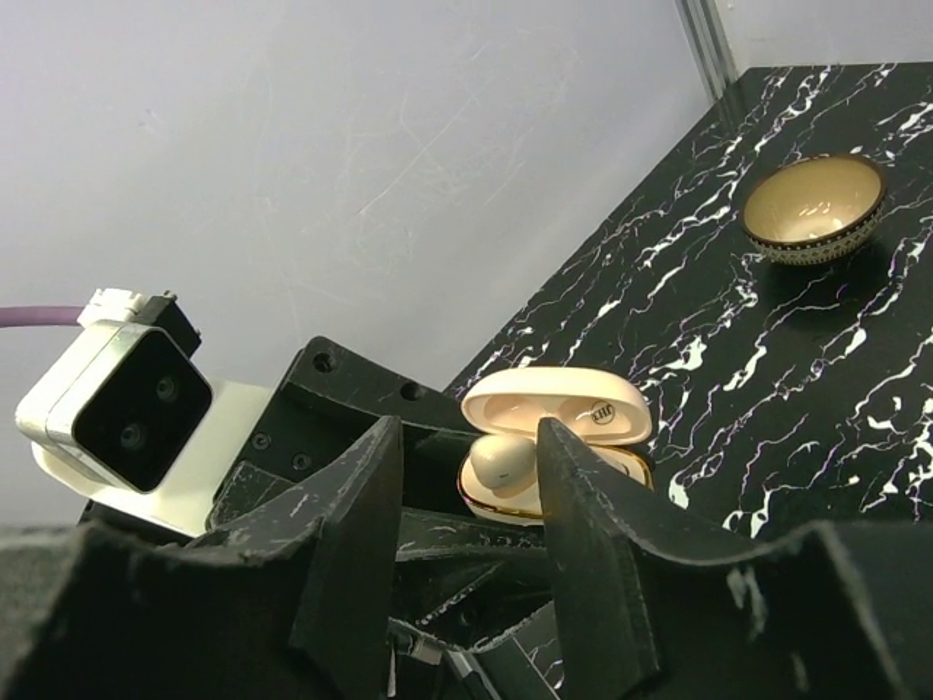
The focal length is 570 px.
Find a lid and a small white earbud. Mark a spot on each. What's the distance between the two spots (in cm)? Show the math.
Lid: pixel (594, 401), depth ≈ 15.2 cm
Small white earbud: pixel (503, 458), depth ≈ 15.5 cm
Offset across the image ≈ 2.8 cm
Depth offset = 15.5 - 15.2 = 0.3 cm
Distance = √(offset across the image² + depth offset²) = √(2.8² + 0.3²) = 2.8 cm
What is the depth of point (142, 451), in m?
0.17
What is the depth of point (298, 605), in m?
0.07
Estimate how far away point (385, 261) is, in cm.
65.4
